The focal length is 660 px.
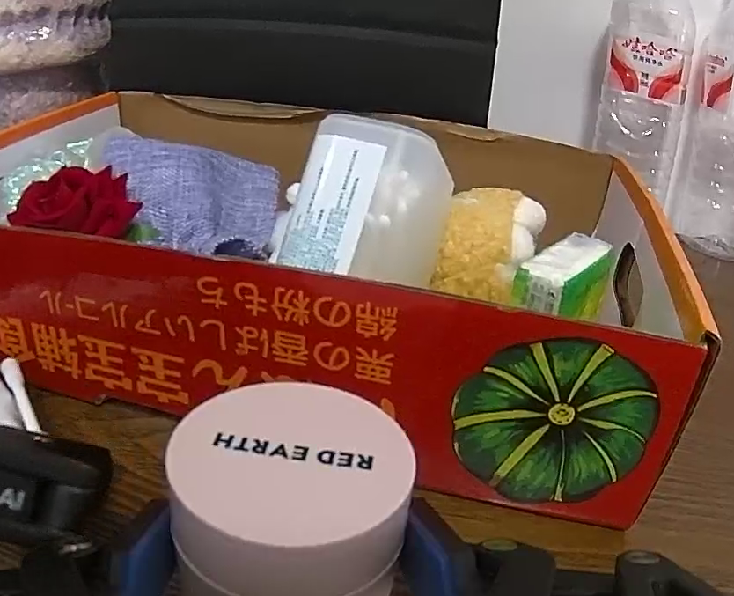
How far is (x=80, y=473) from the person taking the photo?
0.394ft

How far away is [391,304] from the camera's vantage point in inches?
6.91

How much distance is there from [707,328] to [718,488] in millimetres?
92

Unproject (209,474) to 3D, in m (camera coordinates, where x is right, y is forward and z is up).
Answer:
(-0.030, 0.120, -0.034)

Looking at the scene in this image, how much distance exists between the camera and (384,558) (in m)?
0.118

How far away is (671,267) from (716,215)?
0.981ft

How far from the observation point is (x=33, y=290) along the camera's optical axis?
0.674 ft

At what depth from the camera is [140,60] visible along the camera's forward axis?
407mm

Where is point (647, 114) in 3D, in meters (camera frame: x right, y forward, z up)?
(0.200, 0.422, 0.132)

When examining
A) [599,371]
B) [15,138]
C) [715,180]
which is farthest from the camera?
[715,180]

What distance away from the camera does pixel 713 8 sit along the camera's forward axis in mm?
425

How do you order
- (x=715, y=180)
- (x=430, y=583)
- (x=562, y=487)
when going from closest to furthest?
(x=430, y=583) < (x=562, y=487) < (x=715, y=180)

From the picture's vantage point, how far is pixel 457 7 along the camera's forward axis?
0.357 m

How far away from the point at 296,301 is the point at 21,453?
9.0 cm

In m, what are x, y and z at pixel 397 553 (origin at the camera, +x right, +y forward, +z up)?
(0.007, 0.122, -0.050)

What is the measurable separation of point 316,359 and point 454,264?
89mm

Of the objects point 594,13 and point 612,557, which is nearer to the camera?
point 612,557

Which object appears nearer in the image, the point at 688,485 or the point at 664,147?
the point at 688,485

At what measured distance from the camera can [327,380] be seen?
0.634 ft

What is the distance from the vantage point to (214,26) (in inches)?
15.35

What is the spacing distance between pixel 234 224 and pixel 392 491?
203 mm

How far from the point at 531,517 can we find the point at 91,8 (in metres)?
0.458

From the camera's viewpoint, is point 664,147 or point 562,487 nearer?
point 562,487
